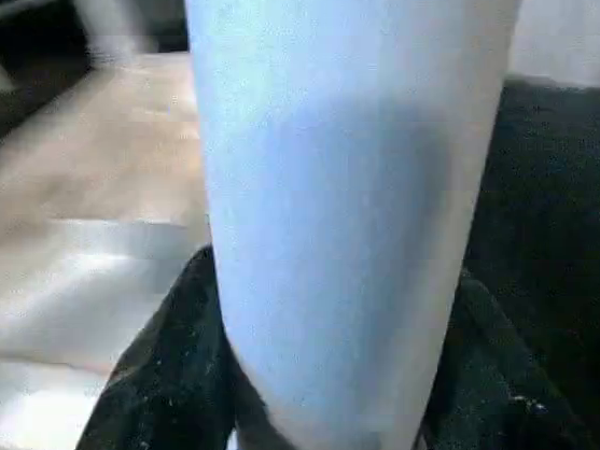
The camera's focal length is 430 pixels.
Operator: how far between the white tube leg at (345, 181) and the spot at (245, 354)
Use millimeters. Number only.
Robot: 35
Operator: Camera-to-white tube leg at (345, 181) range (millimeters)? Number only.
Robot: 50
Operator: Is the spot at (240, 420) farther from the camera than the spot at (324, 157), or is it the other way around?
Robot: spot at (240, 420)
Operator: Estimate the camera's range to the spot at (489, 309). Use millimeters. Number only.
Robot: 74
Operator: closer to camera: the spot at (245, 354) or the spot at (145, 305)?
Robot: spot at (245, 354)
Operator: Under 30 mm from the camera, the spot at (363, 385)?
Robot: No
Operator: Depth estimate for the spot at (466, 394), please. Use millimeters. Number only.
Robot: 70
